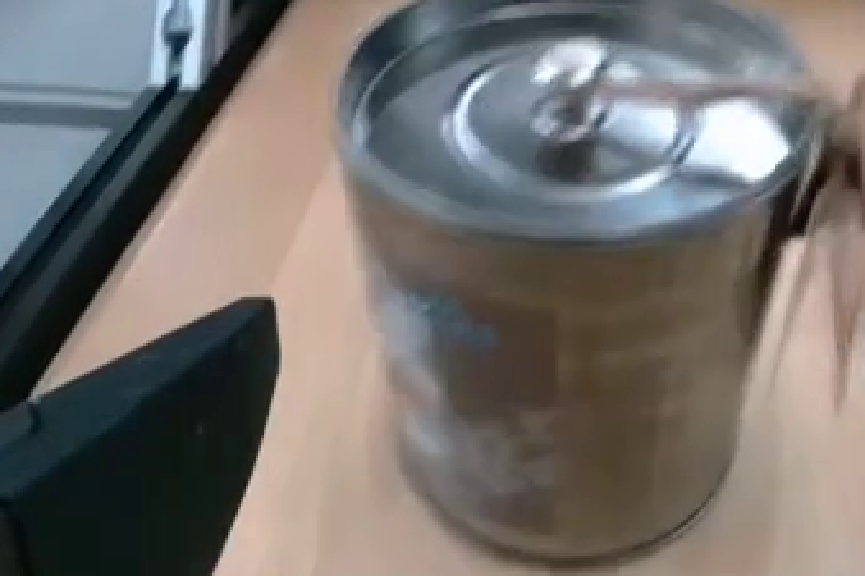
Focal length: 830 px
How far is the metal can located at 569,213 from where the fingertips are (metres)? 0.016 m.
